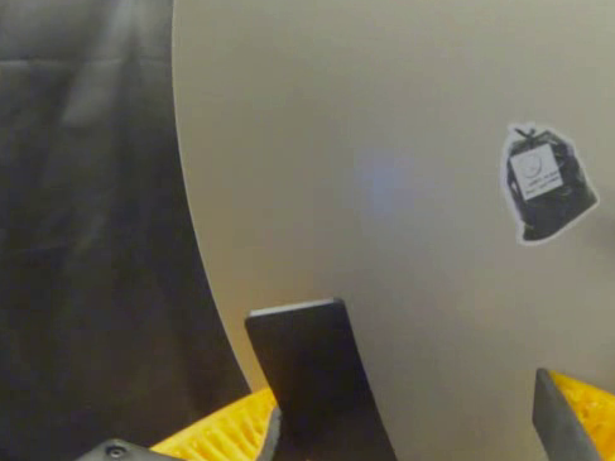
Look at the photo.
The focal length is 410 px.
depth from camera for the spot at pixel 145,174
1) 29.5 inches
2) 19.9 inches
1)
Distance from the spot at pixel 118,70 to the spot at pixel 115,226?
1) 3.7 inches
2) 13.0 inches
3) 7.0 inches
2)
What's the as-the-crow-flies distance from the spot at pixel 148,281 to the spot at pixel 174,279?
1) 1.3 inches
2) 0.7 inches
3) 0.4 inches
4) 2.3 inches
4)
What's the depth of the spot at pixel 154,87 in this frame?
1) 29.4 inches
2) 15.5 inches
1)
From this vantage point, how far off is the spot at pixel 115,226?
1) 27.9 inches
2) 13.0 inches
1)
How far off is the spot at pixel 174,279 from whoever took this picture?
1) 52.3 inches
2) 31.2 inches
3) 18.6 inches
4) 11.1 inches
2)
